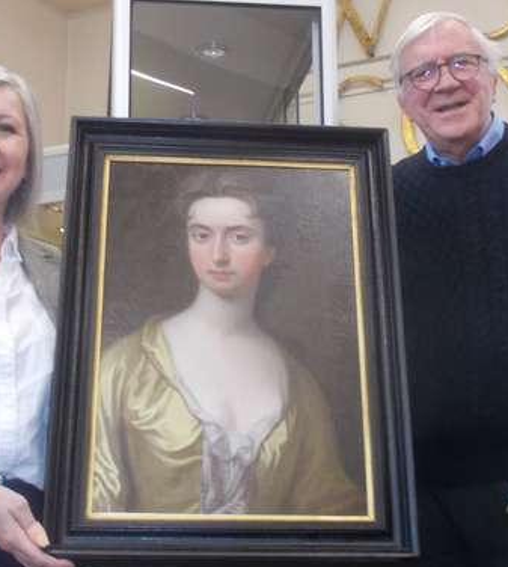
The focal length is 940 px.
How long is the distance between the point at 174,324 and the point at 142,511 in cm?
22

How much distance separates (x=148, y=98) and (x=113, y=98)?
0.31 feet

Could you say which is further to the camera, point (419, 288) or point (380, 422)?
point (419, 288)

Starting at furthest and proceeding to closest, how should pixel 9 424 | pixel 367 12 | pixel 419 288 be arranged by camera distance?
pixel 367 12 → pixel 419 288 → pixel 9 424

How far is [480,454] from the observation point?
1.42m

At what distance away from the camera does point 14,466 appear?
130 centimetres

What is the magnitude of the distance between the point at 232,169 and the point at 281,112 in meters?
0.82

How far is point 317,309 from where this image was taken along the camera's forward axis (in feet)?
3.60

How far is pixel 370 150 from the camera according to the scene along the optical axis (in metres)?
1.20

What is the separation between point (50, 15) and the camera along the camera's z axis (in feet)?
17.0

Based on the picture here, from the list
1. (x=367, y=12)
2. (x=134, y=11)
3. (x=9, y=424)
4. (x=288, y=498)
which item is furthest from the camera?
(x=367, y=12)

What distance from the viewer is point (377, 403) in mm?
1051

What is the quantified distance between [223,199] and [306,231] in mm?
107

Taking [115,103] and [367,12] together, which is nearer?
[115,103]

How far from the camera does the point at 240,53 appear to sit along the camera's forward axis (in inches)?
77.0

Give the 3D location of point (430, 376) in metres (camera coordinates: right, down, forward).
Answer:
(0.28, 0.15, 1.48)

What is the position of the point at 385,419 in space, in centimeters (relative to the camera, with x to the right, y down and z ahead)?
(15, 15, 104)

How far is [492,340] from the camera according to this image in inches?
57.2

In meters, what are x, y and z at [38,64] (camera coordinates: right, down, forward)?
(-1.11, -1.12, 5.07)

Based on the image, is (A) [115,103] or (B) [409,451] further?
(A) [115,103]

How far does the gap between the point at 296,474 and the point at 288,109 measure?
111 cm

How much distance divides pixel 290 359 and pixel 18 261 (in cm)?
59

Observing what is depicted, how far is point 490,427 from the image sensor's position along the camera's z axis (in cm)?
141
